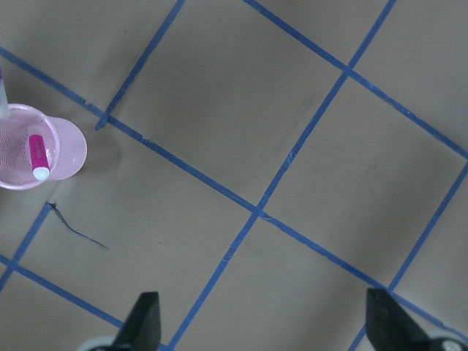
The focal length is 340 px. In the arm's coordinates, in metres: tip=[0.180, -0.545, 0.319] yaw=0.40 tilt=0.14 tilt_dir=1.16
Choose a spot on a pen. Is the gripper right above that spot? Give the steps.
Pen: at (36, 153)
Where the gripper would land: (221, 213)
Gap right in the picture ≈ -0.207 m
Gap up in the picture ≈ 0.084 m
Picture right, in the arm's axes = (cos(yaw), sin(yaw)) = (cos(0.40), sin(0.40)) = (0.921, 0.389)
Picture up, in the arm's axes = (-sin(yaw), cos(yaw)) = (-0.389, 0.921)
Move = gap right * picture right + gap up * picture up = -0.207 * (0.921, 0.389) + 0.084 * (-0.389, 0.921) = (-0.223, -0.003) m
New position = tip + move = (0.180, -0.545) + (-0.223, -0.003) = (-0.043, -0.548) m
Length of the move = sqrt((-0.223)^2 + (-0.003)^2) = 0.223 m
Lined up (within 0.02 m)? 0.223 >= 0.02, so no
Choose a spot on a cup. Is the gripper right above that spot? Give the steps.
Cup: at (65, 150)
Where the gripper would land: (221, 213)
Gap right in the picture ≈ -0.181 m
Gap up in the picture ≈ 0.087 m
Picture right, in the arm's axes = (cos(yaw), sin(yaw)) = (cos(0.40), sin(0.40)) = (0.921, 0.389)
Picture up, in the arm's axes = (-sin(yaw), cos(yaw)) = (-0.389, 0.921)
Move = gap right * picture right + gap up * picture up = -0.181 * (0.921, 0.389) + 0.087 * (-0.389, 0.921) = (-0.201, 0.010) m
New position = tip + move = (0.180, -0.545) + (-0.201, 0.010) = (-0.021, -0.535) m
Length of the move = sqrt((-0.201)^2 + 0.010^2) = 0.201 m
Lined up (within 0.02 m)? 0.201 >= 0.02, so no
